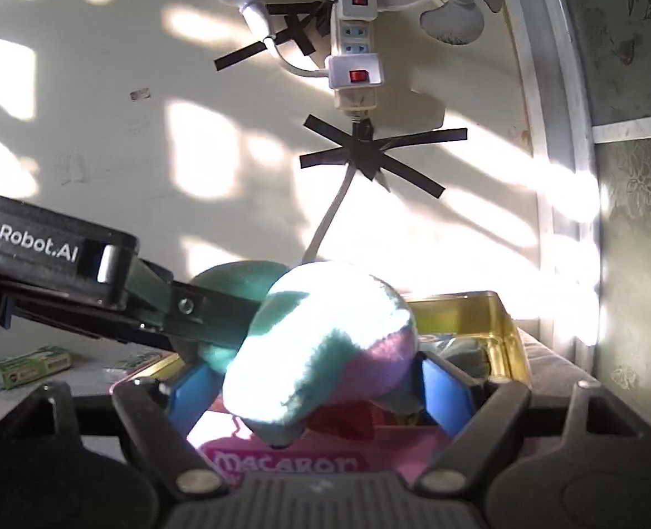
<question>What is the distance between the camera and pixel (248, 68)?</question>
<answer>20.5 inches</answer>
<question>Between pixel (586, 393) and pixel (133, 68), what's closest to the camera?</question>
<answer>pixel (586, 393)</answer>
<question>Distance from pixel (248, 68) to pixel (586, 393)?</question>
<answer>22.0 inches</answer>
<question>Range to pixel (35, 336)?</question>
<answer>22.8 inches</answer>
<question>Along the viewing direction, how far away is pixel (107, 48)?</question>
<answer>20.0 inches</answer>
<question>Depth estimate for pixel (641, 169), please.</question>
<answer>14.4 inches</answer>
